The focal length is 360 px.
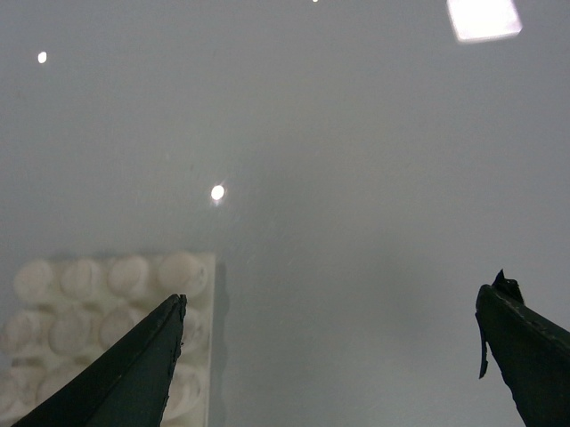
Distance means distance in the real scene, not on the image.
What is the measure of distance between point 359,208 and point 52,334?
213 mm

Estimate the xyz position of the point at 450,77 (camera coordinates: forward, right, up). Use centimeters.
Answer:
(26.8, 12.5, 10.7)

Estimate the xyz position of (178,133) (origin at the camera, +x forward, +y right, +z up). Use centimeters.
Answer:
(28.2, -8.5, 6.7)

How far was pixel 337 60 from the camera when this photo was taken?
28.7 centimetres

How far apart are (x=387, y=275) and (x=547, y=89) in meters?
0.182

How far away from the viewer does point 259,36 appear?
12.08 inches

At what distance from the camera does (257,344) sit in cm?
21.9

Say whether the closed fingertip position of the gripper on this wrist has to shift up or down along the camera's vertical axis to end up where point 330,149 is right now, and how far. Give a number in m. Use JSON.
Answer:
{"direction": "up", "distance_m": 0.073}

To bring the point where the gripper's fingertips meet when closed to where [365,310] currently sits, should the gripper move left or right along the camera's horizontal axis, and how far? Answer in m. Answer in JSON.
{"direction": "right", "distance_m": 0.041}

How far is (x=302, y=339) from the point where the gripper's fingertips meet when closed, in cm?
12.8

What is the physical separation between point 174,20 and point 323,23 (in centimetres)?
14.0

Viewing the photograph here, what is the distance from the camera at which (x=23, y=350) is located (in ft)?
0.724

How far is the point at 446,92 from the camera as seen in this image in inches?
10.38

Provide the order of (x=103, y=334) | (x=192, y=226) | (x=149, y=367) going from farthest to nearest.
(x=192, y=226), (x=103, y=334), (x=149, y=367)

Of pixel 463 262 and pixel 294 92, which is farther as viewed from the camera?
pixel 294 92

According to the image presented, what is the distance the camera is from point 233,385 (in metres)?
0.213

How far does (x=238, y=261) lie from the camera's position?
239 mm

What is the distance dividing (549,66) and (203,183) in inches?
10.67

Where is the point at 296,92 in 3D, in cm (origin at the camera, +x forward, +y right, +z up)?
(28.1, 0.8, 10.0)

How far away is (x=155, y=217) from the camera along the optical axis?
0.849 ft

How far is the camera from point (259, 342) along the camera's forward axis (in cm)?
22.0

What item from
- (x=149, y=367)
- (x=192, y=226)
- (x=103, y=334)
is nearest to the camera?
(x=149, y=367)

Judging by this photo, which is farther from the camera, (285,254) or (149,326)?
(285,254)

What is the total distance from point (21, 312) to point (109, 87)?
7.71 inches

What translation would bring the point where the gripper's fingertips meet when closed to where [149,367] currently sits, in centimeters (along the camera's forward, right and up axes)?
(-2.1, -3.9, -1.2)

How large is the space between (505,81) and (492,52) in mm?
29

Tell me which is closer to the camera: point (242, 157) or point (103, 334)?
point (103, 334)
